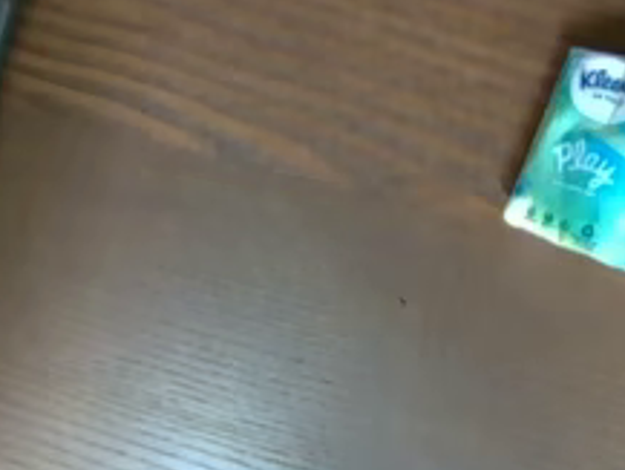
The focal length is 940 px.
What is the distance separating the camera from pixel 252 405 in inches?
15.33

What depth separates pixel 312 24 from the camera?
37.8 cm

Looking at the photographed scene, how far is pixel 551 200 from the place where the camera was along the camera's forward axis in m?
0.351

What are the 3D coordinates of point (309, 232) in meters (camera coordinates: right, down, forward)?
(-0.001, -0.002, 0.384)

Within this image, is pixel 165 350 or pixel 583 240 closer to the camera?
pixel 583 240

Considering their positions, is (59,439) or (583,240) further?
(59,439)

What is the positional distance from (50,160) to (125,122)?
0.113ft

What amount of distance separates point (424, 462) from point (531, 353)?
0.062 meters

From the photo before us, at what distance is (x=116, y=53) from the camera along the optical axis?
382 millimetres

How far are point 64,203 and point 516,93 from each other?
19.0 cm

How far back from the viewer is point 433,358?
1.265 feet

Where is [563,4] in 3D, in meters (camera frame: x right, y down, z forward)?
(0.103, -0.094, 0.374)

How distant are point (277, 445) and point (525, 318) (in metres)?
0.113

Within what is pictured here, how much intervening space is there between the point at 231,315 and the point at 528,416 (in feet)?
0.416

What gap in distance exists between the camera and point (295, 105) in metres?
0.381

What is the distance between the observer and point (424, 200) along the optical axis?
1.251 ft

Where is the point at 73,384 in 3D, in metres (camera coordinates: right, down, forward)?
(-0.097, 0.060, 0.392)

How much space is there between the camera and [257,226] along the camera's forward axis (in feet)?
1.262

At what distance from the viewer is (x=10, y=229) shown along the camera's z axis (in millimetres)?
389

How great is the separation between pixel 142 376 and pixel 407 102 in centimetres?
15.5
